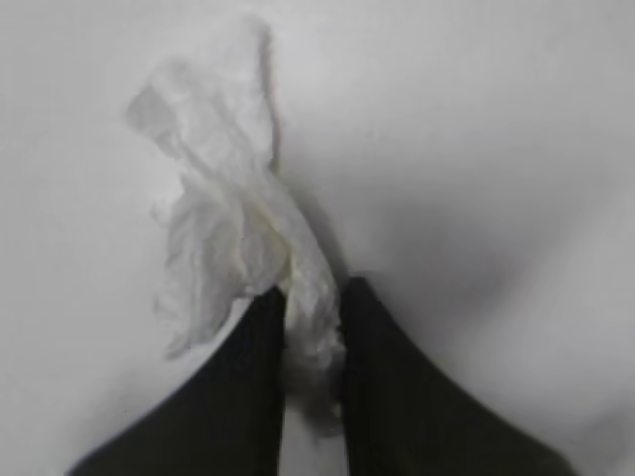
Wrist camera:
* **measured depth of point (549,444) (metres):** 0.124
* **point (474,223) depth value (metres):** 0.113
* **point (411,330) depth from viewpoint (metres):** 0.120
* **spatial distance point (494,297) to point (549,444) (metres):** 0.042
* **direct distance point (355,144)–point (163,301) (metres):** 0.061
